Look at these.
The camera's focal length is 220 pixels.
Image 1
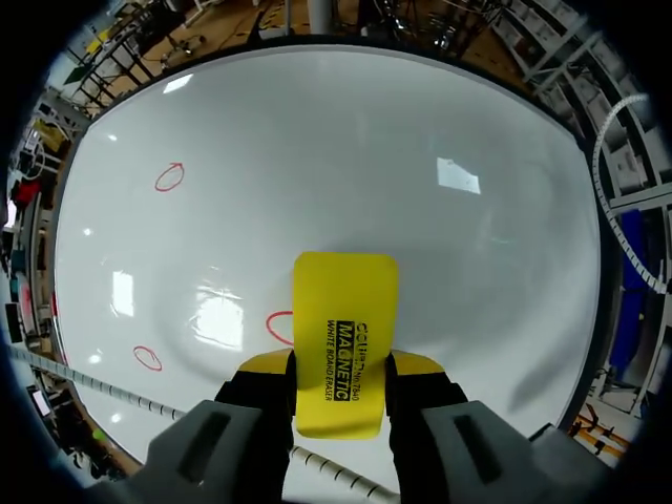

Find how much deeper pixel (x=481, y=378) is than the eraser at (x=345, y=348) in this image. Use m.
0.036

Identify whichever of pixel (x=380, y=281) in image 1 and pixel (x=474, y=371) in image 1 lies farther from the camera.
pixel (x=474, y=371) in image 1

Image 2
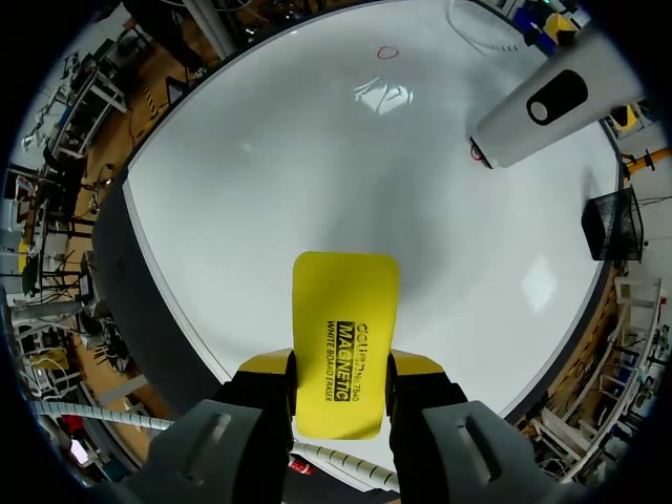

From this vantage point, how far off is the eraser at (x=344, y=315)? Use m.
0.103

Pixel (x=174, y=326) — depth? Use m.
0.183

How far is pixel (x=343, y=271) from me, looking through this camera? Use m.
0.104

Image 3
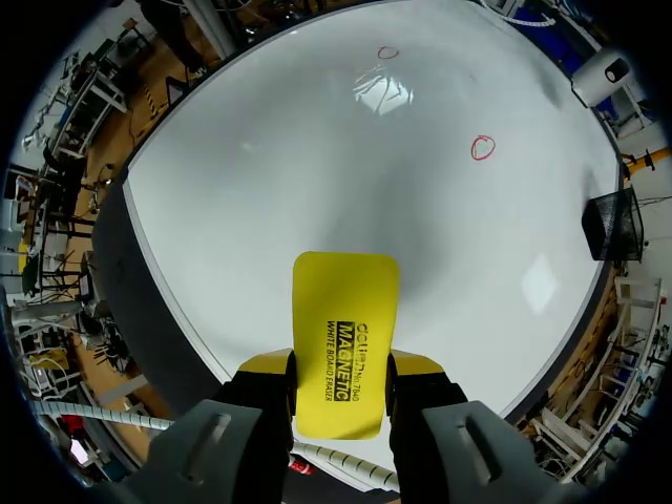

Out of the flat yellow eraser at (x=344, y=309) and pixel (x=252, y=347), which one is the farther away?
pixel (x=252, y=347)

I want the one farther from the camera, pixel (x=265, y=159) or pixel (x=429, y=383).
pixel (x=265, y=159)

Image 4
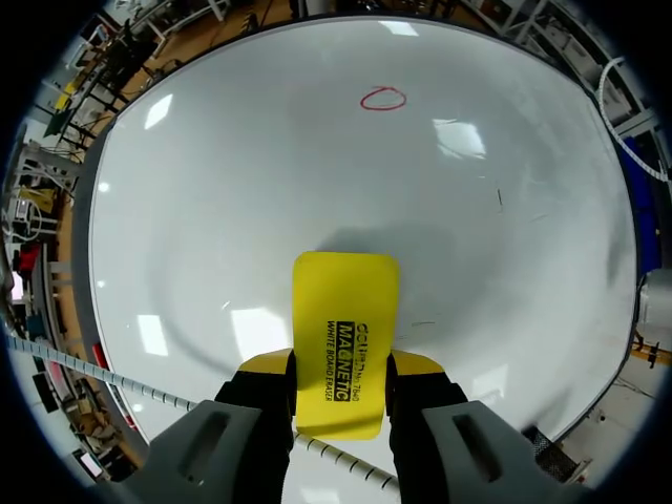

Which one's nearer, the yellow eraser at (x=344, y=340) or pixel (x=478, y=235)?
yellow eraser at (x=344, y=340)

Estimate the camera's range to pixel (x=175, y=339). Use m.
0.135

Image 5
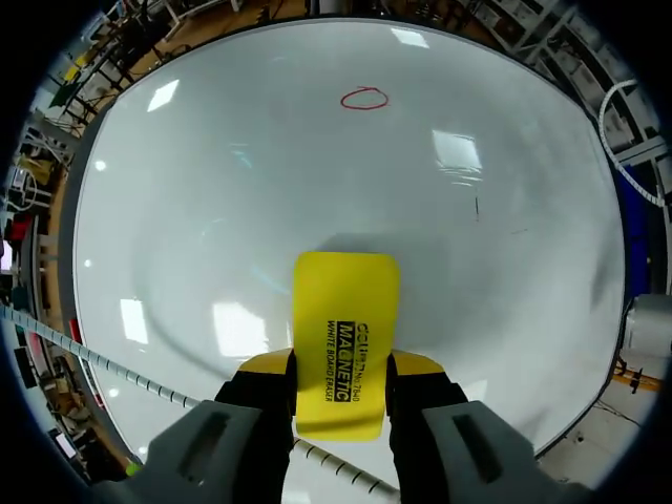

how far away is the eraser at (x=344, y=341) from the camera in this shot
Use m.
0.096

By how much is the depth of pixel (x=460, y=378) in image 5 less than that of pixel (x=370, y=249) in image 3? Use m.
0.050

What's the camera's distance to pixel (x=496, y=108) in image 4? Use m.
0.128

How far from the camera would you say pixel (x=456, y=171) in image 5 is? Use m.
0.131

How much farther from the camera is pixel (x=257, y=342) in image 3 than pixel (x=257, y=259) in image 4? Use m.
0.044

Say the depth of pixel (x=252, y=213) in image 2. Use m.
0.180

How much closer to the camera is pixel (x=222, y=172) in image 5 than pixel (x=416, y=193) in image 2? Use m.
0.046

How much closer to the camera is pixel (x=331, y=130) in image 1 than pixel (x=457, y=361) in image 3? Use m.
0.027

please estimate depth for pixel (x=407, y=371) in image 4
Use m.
0.083

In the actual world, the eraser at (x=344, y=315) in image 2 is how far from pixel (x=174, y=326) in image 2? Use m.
0.206

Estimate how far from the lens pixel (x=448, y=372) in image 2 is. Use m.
0.168

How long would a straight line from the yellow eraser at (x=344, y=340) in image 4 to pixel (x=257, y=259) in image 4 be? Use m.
0.075

